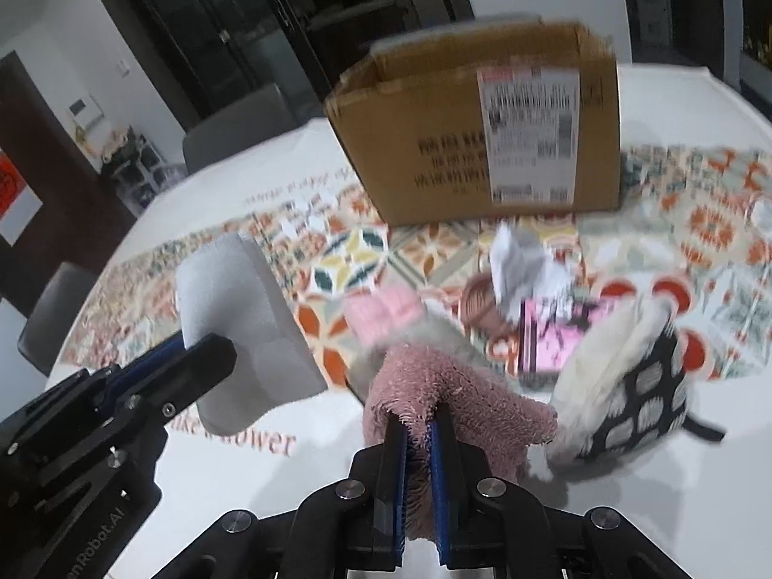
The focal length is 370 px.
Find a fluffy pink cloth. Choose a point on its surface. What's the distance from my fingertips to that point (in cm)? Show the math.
Where the fingertips would meet: pixel (419, 420), depth ≈ 12.9 cm
Fluffy pink cloth: pixel (373, 314), depth ≈ 24.8 cm
Ahead = object depth − fingertip depth = 24.8 − 12.9 = 11.9 cm
Right of the fingertips ≈ -3.0 cm
Down from the fingertips ≈ -3.9 cm
Total distance = √(ahead² + right² + down²) = √(11.9² + (-3.0)² + (-3.9)²) = 12.9 cm
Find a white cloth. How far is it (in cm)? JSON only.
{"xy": [228, 292], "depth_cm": 12.8}
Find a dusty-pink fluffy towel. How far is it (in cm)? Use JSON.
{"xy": [493, 418], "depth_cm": 12.6}
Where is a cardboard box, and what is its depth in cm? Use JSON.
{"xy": [406, 116], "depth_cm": 25.9}
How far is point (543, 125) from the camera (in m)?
0.242
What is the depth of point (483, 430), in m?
0.126
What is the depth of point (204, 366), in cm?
12.0
